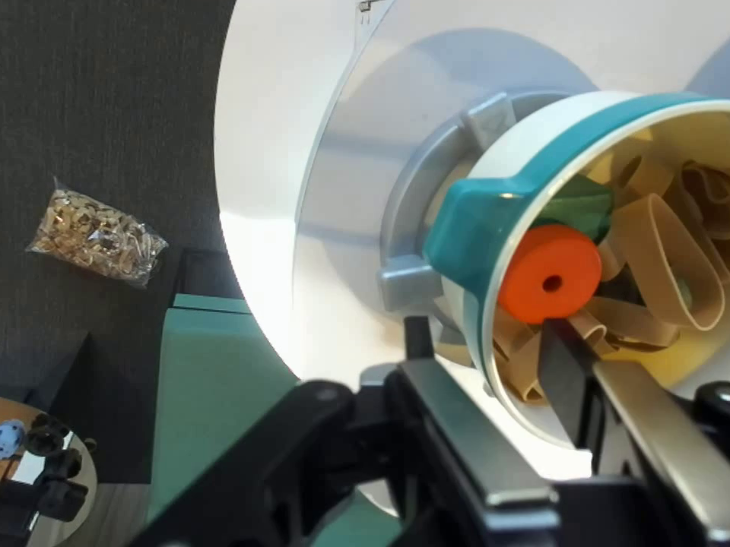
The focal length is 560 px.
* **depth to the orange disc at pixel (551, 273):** 18.1 cm
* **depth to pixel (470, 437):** 9.2 cm
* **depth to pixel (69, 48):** 121.6 cm
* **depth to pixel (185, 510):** 7.9 cm
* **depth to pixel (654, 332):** 19.5 cm
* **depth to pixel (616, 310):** 19.8 cm
